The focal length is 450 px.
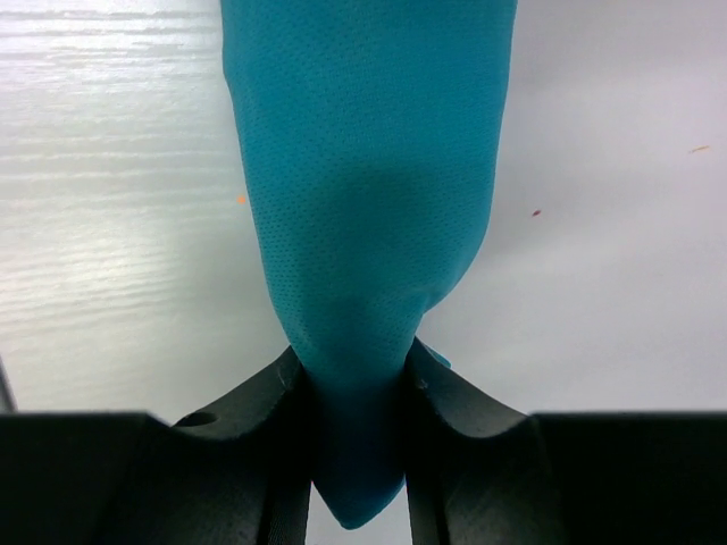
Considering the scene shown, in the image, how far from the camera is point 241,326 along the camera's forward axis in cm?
16.3

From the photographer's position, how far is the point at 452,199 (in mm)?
108

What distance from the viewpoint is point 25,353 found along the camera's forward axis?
0.142 meters

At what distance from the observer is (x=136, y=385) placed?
15.6 cm

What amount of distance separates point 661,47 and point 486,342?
0.491 ft

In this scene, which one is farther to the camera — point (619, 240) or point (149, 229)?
point (619, 240)

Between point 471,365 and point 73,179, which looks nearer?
point 73,179

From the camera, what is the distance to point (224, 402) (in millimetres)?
86

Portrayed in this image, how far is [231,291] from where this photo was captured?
0.520ft

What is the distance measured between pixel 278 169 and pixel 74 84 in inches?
3.04

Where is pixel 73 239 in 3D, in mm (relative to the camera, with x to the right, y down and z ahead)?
(-91, -11, 139)

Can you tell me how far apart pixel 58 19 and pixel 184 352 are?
108 mm

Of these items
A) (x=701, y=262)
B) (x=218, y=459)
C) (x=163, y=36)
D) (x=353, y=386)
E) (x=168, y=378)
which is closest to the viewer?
(x=218, y=459)

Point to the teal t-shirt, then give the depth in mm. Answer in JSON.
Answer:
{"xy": [367, 206], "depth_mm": 101}

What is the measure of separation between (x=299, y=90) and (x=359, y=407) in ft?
0.246

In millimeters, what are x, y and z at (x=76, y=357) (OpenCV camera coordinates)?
(-95, 28, 147)

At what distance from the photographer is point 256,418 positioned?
75mm

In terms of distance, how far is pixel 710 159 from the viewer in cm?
21.7
